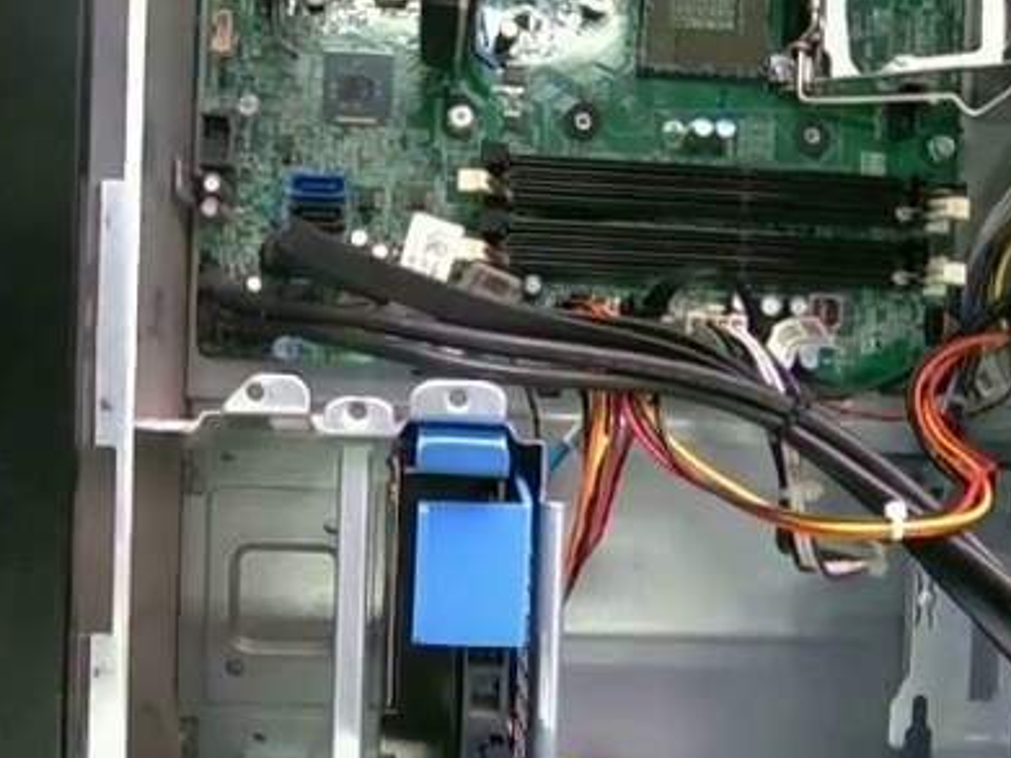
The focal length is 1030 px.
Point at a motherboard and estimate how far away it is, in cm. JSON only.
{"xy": [500, 55], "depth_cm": 32.2}
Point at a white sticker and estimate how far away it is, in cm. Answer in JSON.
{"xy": [430, 249], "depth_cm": 25.5}
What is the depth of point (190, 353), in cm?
31.9
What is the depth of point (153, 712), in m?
0.291
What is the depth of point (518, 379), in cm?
25.6
